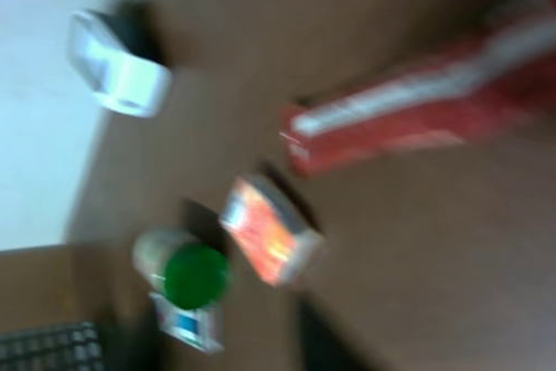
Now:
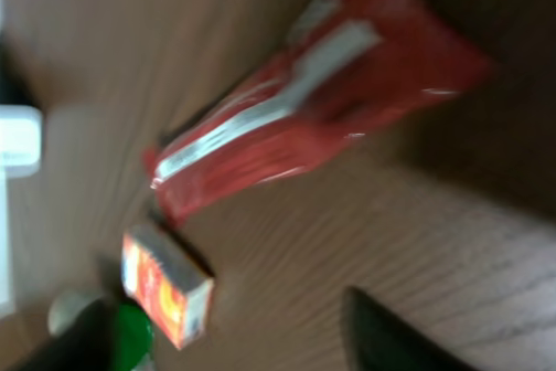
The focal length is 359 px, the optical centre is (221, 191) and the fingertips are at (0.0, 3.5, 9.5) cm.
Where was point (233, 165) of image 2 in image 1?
[383, 130]
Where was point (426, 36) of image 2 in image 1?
out of view
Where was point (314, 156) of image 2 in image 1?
[482, 130]
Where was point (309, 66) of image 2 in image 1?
[504, 48]
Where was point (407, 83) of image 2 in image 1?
out of view
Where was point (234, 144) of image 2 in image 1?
[393, 112]
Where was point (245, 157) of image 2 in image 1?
[399, 125]
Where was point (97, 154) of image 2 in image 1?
[220, 109]
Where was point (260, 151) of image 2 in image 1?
[418, 121]
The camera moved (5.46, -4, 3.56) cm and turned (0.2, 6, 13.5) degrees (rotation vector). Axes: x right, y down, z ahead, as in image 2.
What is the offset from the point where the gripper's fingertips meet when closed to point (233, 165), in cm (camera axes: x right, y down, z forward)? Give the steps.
Same point in image 1: (383, 130)
Lens distortion: small
Corrected for the turn = (383, 130) rotated by (-0.2, -6, -13.5) degrees = (322, 103)
Shift in x = 322 - 233 = 89 px
Pixels from centre = 322 - 221 = 101 px
Depth = (focal length × move right - pixels from centre × move ahead) / shift = (359 × 5.46 - 101 × 3.56) / 89 = (1960.14 - 359.56) / 89 = 1600.58 / 89 = 18.0 cm
Right of the camera = (x - centre x) × depth / focal length = (233 - 221) × 18.0 / 359 = 0.6 cm
Down from the camera = (y - centre y) × depth / focal length = (165 - 191) × 18.0 / 359 = -1.3 cm
From the fingertips = (right, down, depth) - fingertips = (0.6, -1.3, 18.0) - (0.0, 3.5, 9.5) = (0.6, -4.8, 8.5) cm
Is that point where the fingertips would close? no
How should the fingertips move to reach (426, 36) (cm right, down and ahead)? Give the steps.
Same point in image 1: out of view, so can't triangulate
Depth ≈ 10.8 cm
Right of the camera = (x - centre x) × depth / focal length = (426 - 221) × 10.8 / 359 = 6.2 cm
Down from the camera = (y - centre y) × depth / focal length = (36 - 191) × 10.8 / 359 = -4.7 cm
From the fingertips = (right, down, depth) - fingertips = (6.2, -4.7, 10.8) - (0.0, 3.5, 9.5) = (6.2, -8.2, 1.3) cm
Is that point where the fingertips would close? no
